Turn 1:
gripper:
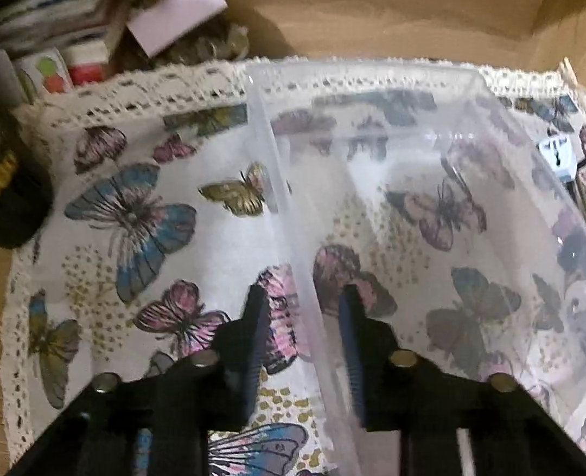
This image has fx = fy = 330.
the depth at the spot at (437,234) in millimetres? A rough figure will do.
205 mm
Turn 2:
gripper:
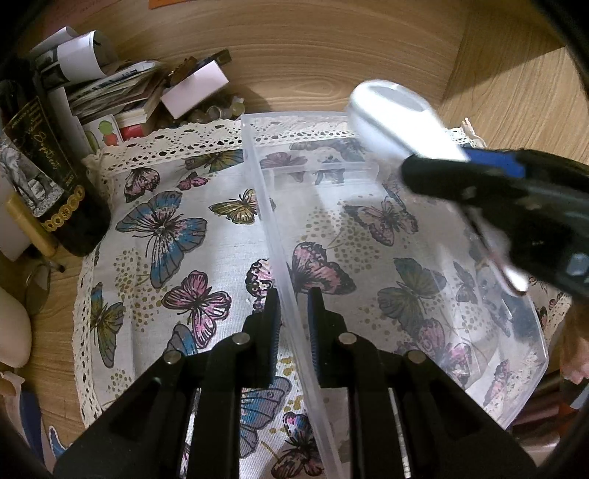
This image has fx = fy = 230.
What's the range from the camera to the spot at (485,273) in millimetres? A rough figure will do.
175 mm
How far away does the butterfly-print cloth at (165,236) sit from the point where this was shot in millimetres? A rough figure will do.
169 mm
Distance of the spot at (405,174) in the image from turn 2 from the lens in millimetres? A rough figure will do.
95 mm
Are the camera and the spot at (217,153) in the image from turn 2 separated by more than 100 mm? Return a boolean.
true
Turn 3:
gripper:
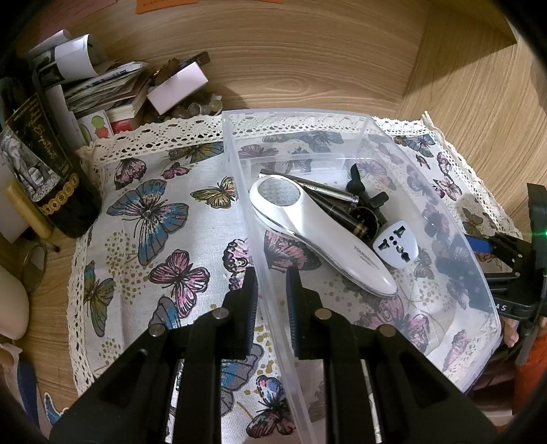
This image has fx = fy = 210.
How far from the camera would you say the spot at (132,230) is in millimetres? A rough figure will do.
166 mm
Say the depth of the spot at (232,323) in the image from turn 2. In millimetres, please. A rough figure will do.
137 mm
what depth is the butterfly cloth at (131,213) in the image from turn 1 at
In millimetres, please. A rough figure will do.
191 mm
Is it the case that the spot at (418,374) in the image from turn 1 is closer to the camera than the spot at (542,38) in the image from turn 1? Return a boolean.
true
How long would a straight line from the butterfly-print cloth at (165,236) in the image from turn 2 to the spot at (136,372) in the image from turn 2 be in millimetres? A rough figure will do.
112 mm
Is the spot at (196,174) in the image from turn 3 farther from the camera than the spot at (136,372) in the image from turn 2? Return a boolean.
true
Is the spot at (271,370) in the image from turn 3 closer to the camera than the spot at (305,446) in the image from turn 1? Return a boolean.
true
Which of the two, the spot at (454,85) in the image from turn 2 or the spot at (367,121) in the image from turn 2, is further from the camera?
the spot at (454,85) in the image from turn 2
